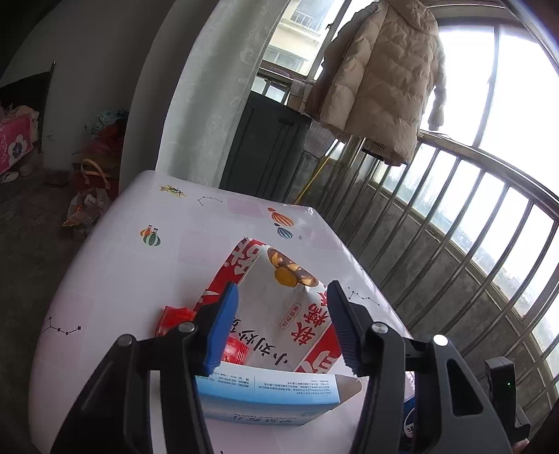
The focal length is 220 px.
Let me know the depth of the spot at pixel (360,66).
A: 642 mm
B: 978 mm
A
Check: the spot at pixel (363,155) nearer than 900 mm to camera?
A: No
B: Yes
A
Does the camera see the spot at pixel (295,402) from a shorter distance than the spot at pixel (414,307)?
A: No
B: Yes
B
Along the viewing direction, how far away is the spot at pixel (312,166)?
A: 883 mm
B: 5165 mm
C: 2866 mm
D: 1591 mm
D
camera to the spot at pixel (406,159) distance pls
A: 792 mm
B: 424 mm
A
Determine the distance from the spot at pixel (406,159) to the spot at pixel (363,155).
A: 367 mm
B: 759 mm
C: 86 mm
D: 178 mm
B
